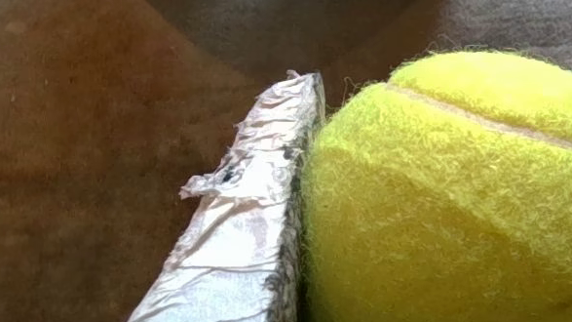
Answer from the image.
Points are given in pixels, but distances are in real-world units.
Operator: Next, the distance between pixel (418, 31) and pixel (32, 139).
Robot: 487 mm
Operator: Work out how far pixel (304, 51) is from the camera's viewpoint.
Robot: 803 mm
Operator: distance camera pixel (102, 164)
Robot: 799 mm
Operator: How far is pixel (418, 31) from me, looking through this camera?
Robot: 780 mm
Operator: What depth does the camera see pixel (328, 53) at?
Robot: 794 mm
